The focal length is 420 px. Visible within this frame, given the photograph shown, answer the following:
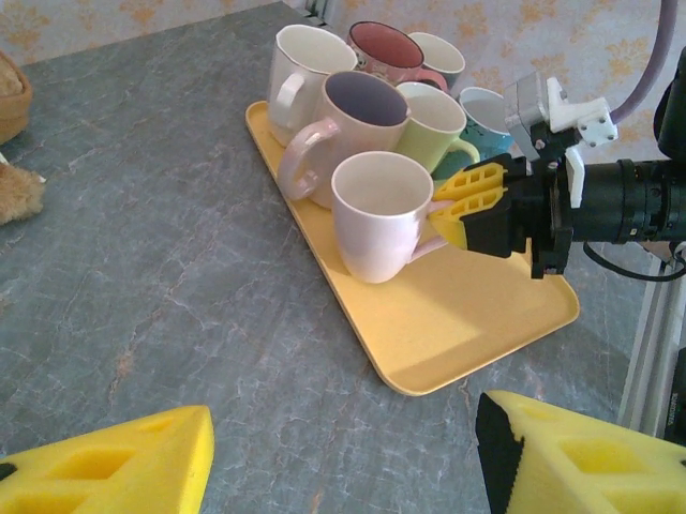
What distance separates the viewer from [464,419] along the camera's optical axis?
35.8 centimetres

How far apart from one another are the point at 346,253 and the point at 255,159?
0.579ft

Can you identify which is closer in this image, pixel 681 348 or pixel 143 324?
pixel 143 324

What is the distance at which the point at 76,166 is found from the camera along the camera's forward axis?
15.52 inches

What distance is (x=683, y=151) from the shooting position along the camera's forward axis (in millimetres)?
252

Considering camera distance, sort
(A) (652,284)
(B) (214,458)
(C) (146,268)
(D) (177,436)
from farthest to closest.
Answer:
(A) (652,284), (C) (146,268), (B) (214,458), (D) (177,436)

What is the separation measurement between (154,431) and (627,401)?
0.487 meters

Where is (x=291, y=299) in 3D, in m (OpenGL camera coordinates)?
(-0.042, -0.037, -0.378)

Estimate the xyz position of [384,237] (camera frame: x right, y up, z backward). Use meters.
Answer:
(0.036, 0.016, -0.331)

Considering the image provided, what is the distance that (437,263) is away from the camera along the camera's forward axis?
451 mm

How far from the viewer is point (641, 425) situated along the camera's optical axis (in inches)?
16.05

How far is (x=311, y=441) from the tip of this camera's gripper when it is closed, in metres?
0.242

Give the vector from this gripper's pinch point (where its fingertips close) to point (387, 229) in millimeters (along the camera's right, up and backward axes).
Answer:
(37, 56, -230)

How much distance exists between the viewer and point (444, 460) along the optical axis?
0.332 meters

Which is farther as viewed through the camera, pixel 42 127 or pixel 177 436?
pixel 42 127

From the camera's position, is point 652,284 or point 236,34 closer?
point 652,284

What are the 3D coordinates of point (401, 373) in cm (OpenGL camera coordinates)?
(5.5, -9.9, -36.2)

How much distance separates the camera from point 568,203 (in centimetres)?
28.0

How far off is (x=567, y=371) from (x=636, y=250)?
0.276m

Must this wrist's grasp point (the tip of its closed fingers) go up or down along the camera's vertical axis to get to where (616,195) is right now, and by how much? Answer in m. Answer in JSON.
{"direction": "up", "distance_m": 0.077}

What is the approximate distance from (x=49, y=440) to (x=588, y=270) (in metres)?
0.571

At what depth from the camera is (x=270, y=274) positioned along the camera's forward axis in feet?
1.268

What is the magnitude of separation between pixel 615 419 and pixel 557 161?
0.290 m

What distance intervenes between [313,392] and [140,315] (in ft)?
0.490

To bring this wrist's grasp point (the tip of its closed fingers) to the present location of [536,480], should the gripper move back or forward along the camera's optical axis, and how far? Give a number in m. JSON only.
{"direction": "back", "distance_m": 0.028}

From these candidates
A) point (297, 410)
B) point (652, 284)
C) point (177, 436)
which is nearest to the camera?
point (177, 436)

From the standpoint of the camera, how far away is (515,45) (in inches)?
24.48
